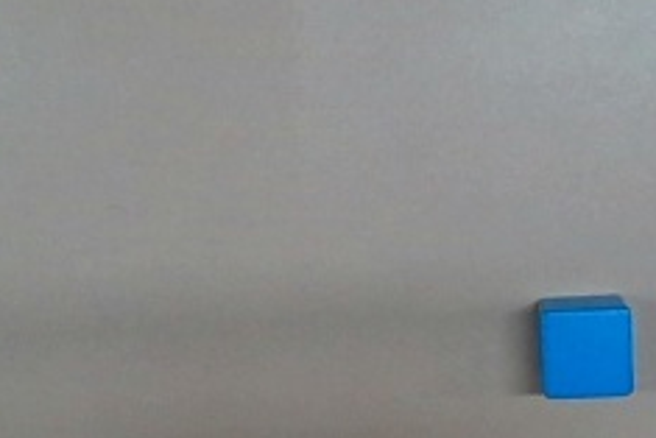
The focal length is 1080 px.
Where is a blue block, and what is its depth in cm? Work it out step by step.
Position in the image: (587, 350)
Edge pixels: (584, 296), (588, 397)
Size in the image = sqrt((588 - 584)**2 + (397 - 296)**2) = 101 px
Real size ~ 5.6 cm
Depth = focal length * real size / size in the image = 1080 * 5.6 / 101 = 59.9 cm
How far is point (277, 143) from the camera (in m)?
0.621
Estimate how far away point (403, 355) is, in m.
0.642
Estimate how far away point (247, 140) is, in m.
0.621
